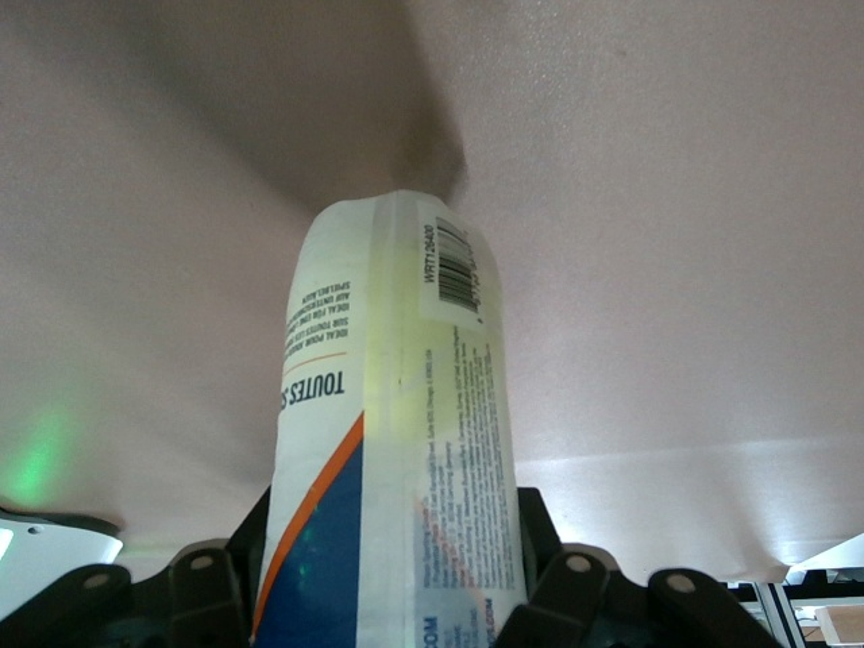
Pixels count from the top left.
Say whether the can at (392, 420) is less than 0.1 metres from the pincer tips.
yes
